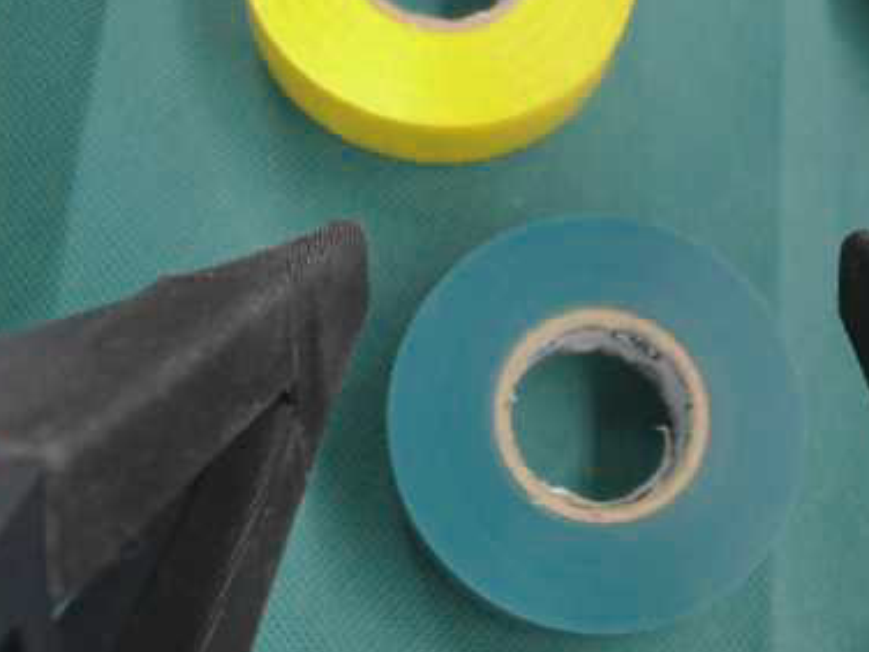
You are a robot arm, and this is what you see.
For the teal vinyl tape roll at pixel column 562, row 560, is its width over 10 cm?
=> no
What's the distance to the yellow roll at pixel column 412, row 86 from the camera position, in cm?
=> The range from the camera to the yellow roll at pixel column 412, row 86 is 26 cm.
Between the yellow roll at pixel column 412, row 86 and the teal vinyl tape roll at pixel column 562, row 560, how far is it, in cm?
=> Measured point to point, the teal vinyl tape roll at pixel column 562, row 560 and the yellow roll at pixel column 412, row 86 are 9 cm apart.
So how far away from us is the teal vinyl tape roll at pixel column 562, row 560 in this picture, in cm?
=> The depth of the teal vinyl tape roll at pixel column 562, row 560 is 24 cm.
